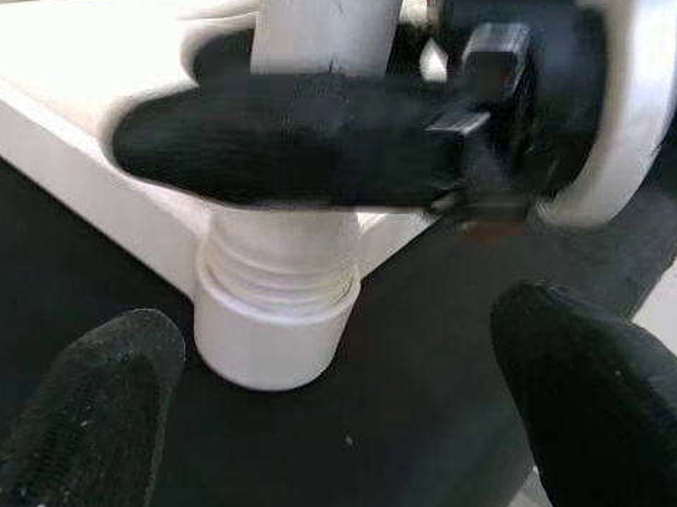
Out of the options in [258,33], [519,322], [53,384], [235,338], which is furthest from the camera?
[235,338]

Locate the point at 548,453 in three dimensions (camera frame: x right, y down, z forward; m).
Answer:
(0.030, 0.028, 0.084)

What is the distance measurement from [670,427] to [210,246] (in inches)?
6.35

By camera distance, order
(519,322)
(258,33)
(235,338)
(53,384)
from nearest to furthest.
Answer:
1. (53,384)
2. (519,322)
3. (258,33)
4. (235,338)

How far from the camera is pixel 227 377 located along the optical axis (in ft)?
0.734

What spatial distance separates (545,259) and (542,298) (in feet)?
1.008

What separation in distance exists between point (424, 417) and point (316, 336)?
0.070 metres

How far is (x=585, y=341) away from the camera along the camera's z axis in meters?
0.077

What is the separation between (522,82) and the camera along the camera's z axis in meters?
0.117

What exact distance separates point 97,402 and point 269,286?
12.6 centimetres

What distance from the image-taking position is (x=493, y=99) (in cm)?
11.5

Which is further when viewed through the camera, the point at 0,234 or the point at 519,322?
the point at 0,234

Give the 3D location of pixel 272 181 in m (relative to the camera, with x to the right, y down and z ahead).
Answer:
(-0.013, -0.014, 0.116)

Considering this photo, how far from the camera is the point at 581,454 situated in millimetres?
78

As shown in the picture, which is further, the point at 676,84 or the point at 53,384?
the point at 676,84

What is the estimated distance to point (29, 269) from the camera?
25.1 centimetres

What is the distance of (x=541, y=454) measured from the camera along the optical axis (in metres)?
0.086

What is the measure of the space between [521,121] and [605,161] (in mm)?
20

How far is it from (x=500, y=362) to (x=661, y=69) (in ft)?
0.210

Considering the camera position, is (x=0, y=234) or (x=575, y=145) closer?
(x=575, y=145)

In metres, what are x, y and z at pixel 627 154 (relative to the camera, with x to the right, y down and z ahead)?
(0.057, -0.020, 0.120)

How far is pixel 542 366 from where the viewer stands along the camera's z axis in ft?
0.282

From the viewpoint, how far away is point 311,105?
0.111 m
